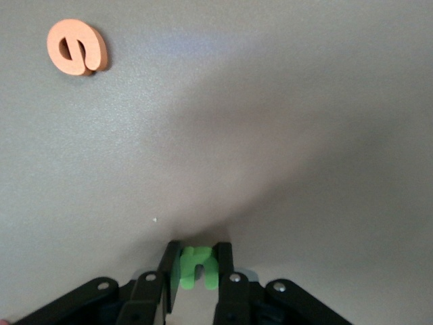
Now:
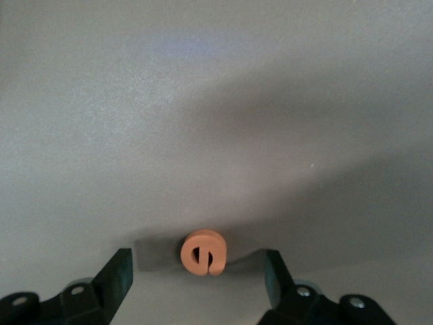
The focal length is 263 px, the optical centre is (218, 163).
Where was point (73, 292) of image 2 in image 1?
on the gripper
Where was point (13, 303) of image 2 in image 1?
on the gripper
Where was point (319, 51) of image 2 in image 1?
out of view
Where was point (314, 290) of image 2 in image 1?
on the gripper
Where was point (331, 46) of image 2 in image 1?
out of view
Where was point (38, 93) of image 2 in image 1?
out of view
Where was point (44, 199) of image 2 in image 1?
out of view
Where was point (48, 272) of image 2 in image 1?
out of view
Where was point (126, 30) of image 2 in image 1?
out of view
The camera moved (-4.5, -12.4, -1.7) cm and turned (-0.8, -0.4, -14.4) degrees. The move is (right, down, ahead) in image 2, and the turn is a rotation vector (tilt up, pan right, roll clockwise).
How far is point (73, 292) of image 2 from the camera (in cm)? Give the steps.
In image 1: it moves with the camera, so can't triangulate
Estimated depth ≈ 10.6 cm
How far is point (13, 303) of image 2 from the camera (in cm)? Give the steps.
In image 1: it moves with the camera, so can't triangulate
Estimated depth ≈ 9.8 cm
